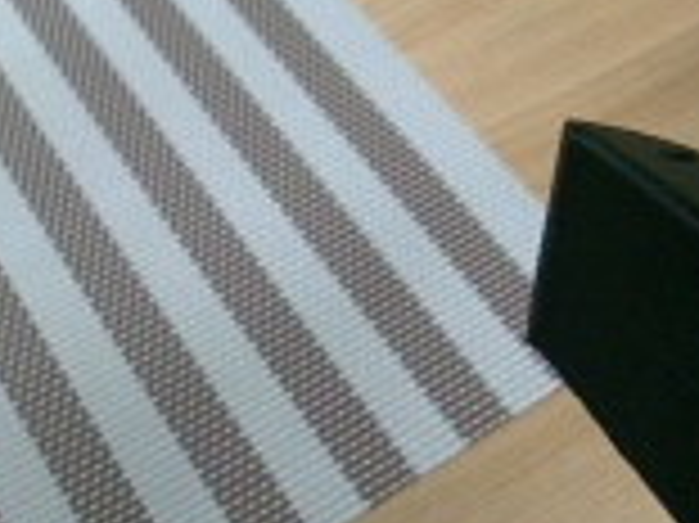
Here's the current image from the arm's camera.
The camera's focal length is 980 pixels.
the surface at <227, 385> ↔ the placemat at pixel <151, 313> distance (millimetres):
21
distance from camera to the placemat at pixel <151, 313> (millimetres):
189
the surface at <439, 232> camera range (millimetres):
212
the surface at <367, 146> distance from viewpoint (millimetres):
219
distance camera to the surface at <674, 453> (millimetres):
96
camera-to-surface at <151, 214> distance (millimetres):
200
